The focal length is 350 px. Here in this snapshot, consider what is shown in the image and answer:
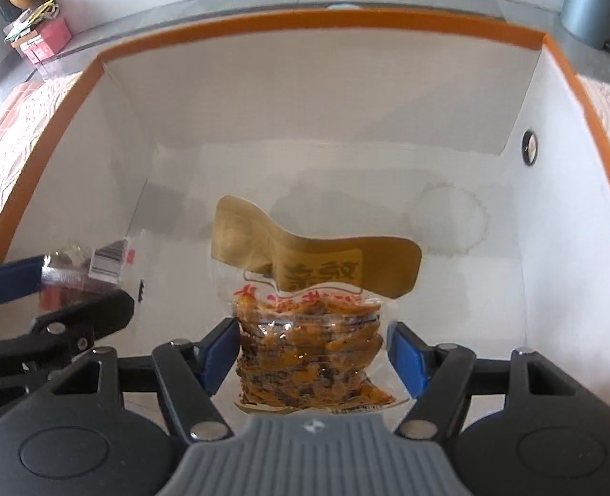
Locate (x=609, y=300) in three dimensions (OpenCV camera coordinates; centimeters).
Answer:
(12.3, 2.2, 10.3)

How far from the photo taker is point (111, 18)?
1375mm

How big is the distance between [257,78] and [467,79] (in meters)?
0.13

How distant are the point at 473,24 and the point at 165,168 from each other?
0.25 m

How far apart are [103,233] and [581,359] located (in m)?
0.30

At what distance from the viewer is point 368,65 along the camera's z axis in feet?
0.62

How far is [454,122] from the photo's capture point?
21.5cm

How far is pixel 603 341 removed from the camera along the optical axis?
104 mm

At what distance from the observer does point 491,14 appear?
3.186ft

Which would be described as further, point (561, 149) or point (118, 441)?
point (561, 149)

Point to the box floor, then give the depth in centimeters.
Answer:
(368,199), 23.8 centimeters

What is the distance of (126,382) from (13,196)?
0.15 meters

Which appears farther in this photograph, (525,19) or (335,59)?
(525,19)

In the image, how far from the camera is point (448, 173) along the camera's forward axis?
237 millimetres

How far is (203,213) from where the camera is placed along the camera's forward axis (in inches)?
10.02

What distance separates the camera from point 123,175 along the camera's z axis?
243 millimetres

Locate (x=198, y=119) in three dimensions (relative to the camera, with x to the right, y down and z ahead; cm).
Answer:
(-8.1, -9.7, 24.8)

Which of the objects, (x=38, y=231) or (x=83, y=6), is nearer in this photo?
(x=38, y=231)
